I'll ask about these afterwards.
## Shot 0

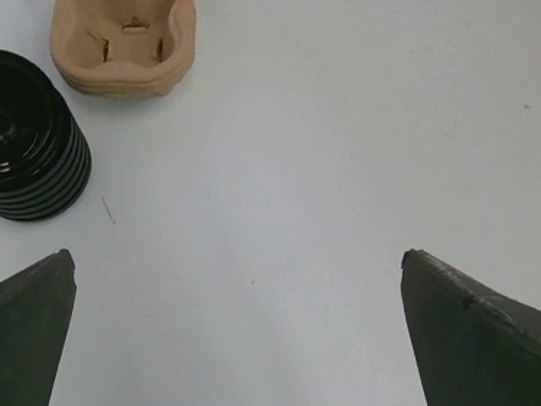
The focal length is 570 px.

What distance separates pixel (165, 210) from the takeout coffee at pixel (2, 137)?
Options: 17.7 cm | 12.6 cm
12.6 cm
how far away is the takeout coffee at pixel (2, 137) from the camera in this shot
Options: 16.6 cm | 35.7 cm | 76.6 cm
35.7 cm
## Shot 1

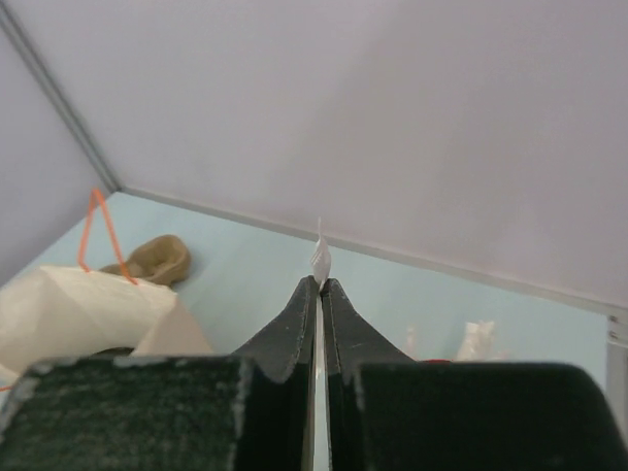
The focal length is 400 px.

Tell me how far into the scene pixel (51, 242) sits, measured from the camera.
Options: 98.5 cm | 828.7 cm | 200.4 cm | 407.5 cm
98.5 cm
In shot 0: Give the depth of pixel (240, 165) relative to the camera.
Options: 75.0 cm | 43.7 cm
43.7 cm
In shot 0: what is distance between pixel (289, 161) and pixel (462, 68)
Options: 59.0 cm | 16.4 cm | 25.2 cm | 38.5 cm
16.4 cm
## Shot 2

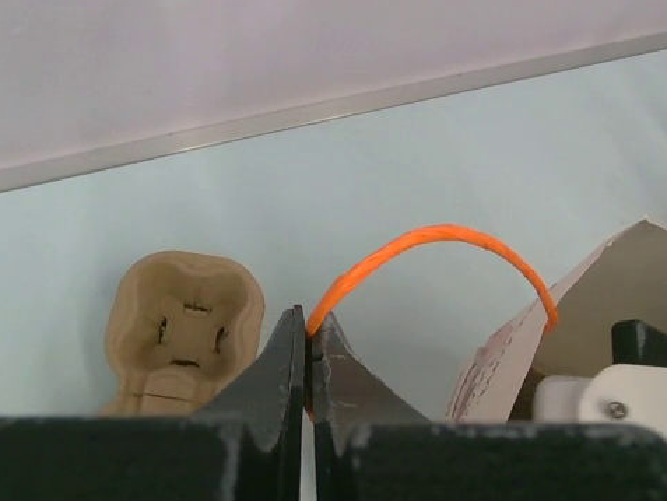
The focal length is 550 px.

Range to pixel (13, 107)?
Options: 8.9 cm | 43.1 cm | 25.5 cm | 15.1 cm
43.1 cm
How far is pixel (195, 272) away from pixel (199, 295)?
2.6 cm
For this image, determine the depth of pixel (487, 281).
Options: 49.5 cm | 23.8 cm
49.5 cm
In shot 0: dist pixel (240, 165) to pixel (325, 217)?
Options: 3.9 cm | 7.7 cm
7.7 cm
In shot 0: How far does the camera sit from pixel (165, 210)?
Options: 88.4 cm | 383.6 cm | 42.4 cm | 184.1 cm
42.4 cm
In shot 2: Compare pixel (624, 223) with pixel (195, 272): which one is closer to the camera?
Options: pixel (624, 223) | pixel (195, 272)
pixel (195, 272)
